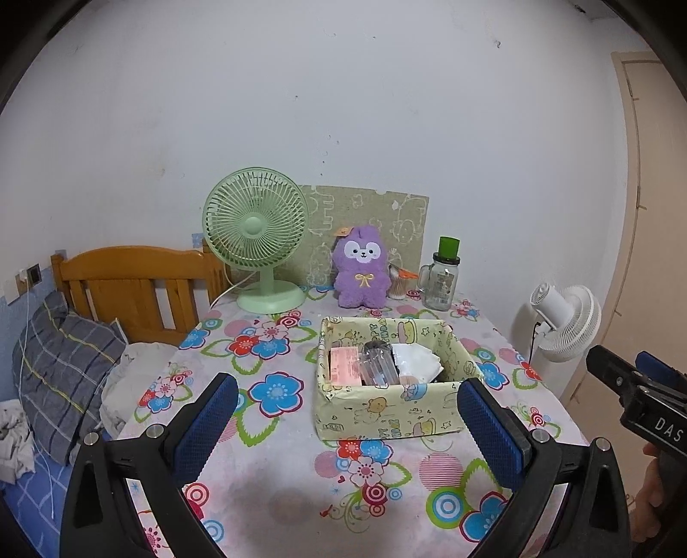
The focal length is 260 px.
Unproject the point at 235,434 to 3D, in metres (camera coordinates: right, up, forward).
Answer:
(-0.143, -0.174, 0.288)

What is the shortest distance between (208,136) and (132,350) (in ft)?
2.074

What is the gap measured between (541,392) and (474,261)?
49.4cm

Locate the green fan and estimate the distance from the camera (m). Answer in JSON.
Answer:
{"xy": [256, 240], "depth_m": 0.480}

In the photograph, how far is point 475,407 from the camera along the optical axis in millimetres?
89

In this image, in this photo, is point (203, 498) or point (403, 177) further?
point (403, 177)

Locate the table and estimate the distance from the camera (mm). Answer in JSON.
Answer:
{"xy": [274, 480], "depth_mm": 236}

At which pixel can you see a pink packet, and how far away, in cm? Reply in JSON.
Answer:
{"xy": [346, 367], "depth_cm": 33.7}

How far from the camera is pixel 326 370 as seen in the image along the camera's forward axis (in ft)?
0.999

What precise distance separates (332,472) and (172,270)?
72.6 centimetres

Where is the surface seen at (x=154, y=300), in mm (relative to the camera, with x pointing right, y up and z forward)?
(-658, -1, 733)

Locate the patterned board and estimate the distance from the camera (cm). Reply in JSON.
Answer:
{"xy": [399, 214], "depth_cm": 69.9}

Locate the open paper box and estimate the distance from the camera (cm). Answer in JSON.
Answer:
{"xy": [386, 411], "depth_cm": 26.8}

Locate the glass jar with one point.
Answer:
[442,279]

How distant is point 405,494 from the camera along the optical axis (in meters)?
0.228

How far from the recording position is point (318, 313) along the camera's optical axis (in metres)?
0.609

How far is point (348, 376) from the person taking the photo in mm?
324

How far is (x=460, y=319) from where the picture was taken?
0.624 meters

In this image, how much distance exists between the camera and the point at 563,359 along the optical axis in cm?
63.2

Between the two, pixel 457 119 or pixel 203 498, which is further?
pixel 457 119

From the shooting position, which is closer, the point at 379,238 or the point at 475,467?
the point at 475,467

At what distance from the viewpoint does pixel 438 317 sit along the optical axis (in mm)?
627

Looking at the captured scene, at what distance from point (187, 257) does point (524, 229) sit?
1.072 m
